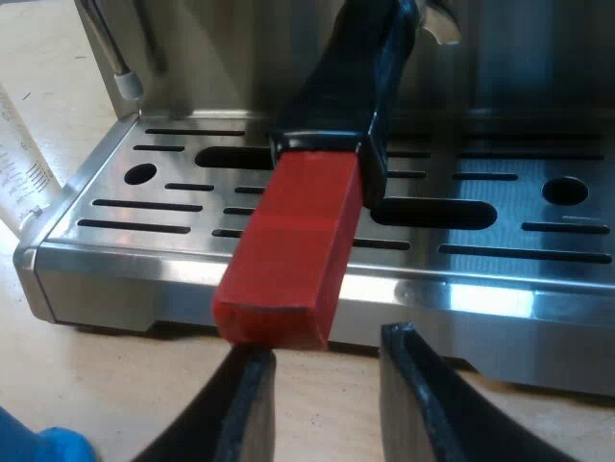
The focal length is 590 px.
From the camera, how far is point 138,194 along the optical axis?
320mm

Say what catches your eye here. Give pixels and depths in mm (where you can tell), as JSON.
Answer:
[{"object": "dark handle", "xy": [356, 77], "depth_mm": 164}, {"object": "measuring glass", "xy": [19, 164]}, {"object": "espresso machine", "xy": [240, 48], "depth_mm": 325}, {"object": "slotted drip tray", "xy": [500, 241], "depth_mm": 249}]

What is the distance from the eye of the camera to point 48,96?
548 millimetres

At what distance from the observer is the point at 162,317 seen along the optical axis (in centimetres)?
29.4

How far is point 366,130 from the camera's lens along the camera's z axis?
0.14 metres

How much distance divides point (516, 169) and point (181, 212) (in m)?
0.17

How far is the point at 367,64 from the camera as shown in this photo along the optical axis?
16.9 cm

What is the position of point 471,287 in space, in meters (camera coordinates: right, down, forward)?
(0.063, 0.019, 0.238)

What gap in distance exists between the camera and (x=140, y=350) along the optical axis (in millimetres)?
319

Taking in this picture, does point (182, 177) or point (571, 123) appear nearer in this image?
point (571, 123)

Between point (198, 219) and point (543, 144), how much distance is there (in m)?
0.17

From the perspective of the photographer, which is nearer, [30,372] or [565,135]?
[565,135]

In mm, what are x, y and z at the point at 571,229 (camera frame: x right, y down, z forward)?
(107, -5, 248)

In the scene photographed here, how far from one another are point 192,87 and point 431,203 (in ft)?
0.55

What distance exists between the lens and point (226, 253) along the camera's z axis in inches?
10.90

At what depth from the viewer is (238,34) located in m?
0.32

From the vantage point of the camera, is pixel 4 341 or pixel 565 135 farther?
pixel 4 341

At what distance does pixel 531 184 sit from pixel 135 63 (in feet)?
0.77
